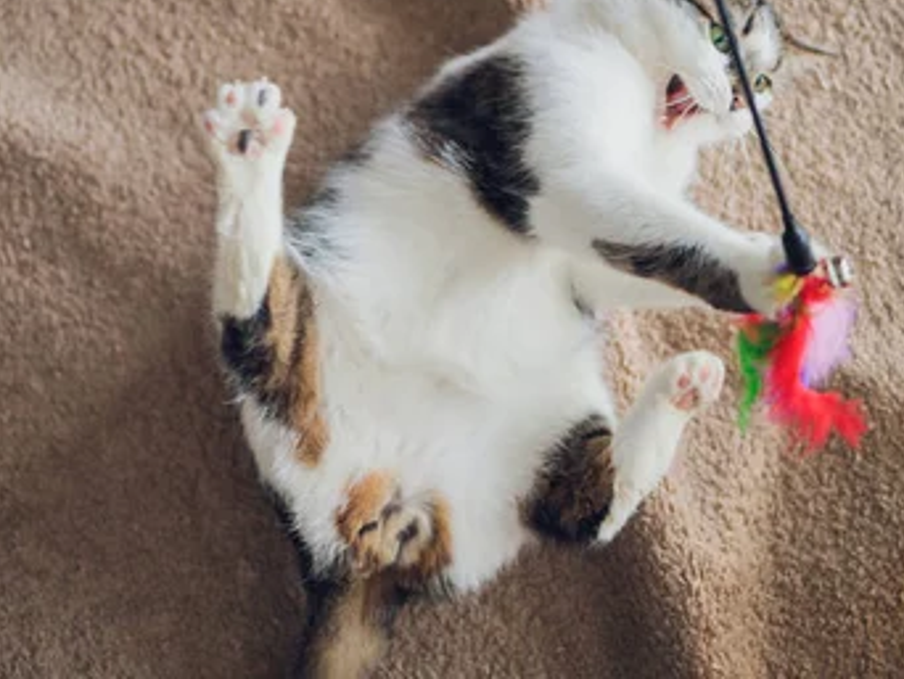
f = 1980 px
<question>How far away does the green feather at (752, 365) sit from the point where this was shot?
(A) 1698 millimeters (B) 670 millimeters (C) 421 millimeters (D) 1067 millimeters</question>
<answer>(D)</answer>
